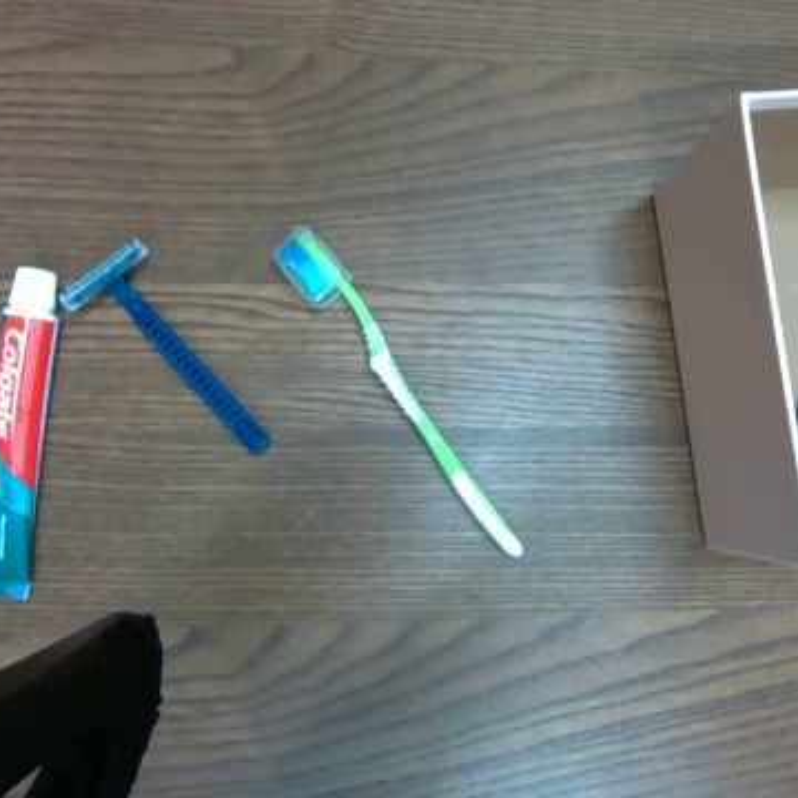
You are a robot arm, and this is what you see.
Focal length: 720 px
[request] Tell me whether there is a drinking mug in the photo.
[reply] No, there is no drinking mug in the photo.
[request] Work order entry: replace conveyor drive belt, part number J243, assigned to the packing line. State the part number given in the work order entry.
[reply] The part number is J243.
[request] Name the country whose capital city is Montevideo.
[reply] Uruguay
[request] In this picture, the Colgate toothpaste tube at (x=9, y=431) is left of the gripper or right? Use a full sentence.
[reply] Relative to the end effector, the Colgate toothpaste tube at (x=9, y=431) falls on the left.
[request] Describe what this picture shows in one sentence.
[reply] A toothpaste tube, a blue razor and a green and white toothbrush with a clear head cover lie on a wooden surface, with part of an open box at the right and a black gripper part at the lower left.
